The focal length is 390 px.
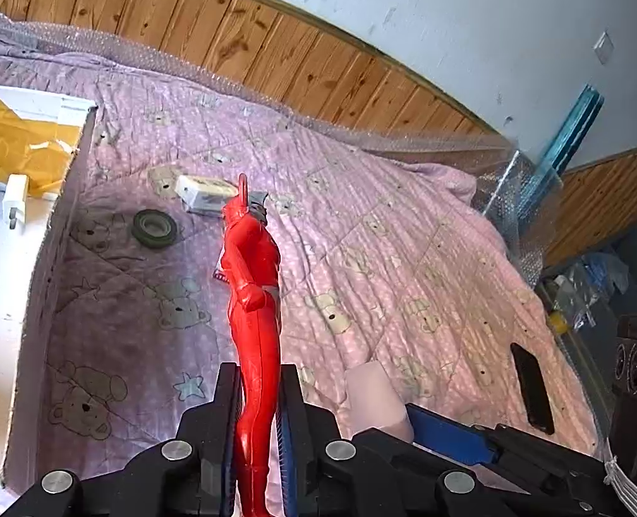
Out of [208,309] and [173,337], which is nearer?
[173,337]

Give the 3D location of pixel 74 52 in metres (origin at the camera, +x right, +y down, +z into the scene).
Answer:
(-0.416, -0.380, 0.520)

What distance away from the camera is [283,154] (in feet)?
2.184

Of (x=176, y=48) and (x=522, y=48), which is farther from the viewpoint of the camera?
(x=522, y=48)

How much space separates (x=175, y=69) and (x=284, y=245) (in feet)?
1.460

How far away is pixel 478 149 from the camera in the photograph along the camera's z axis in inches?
39.17

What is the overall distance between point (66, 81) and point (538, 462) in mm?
739

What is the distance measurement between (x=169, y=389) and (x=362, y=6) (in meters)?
0.759

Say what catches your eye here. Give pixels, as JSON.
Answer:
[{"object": "cardboard box", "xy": [46, 288]}]

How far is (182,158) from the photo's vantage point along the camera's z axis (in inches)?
19.69

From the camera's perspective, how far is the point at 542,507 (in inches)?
4.12

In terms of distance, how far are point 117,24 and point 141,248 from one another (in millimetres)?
495

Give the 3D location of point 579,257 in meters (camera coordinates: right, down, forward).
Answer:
(1.405, -0.019, 1.730)

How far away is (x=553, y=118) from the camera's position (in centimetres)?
102.2

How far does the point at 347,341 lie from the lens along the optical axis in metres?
0.421

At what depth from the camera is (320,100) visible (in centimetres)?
80.3

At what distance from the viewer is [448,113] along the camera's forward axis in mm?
917

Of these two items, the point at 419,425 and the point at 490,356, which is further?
the point at 490,356
